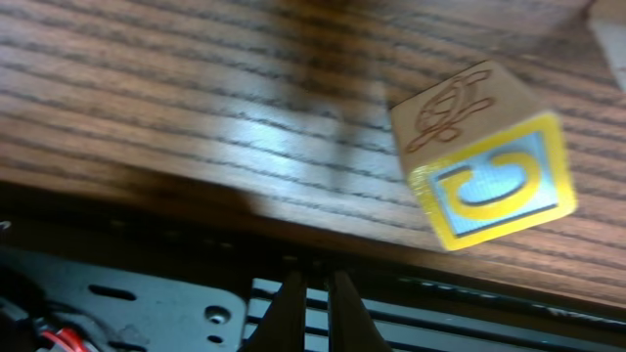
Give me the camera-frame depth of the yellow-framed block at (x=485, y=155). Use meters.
approx. 0.062 m
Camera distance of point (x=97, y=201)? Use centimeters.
approx. 12.0 cm
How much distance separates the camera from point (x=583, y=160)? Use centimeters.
approx. 9.5 cm
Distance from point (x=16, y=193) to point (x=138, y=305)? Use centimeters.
approx. 6.5 cm
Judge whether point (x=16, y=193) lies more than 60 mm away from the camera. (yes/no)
yes
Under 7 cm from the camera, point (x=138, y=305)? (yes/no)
no
